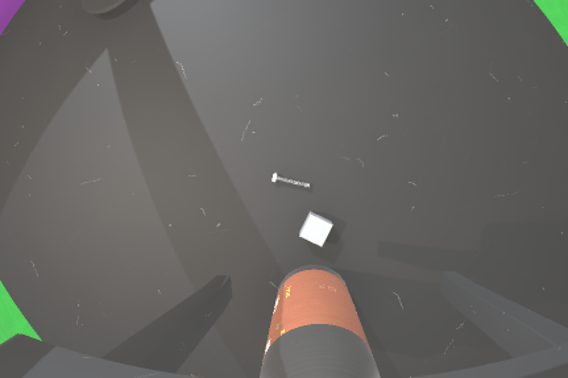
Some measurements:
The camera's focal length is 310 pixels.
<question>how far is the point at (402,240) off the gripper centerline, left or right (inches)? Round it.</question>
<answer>3 in right, roughly.</answer>
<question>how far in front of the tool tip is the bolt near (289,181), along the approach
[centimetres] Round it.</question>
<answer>About 13 cm along the axis.</answer>
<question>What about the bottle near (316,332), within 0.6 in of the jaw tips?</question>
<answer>no</answer>
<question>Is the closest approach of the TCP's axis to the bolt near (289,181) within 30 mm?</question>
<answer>no</answer>
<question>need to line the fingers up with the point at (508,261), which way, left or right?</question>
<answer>It's right for the point at (508,261).</answer>
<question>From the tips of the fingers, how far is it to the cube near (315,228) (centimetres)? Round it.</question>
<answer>Looks like 12 cm.</answer>
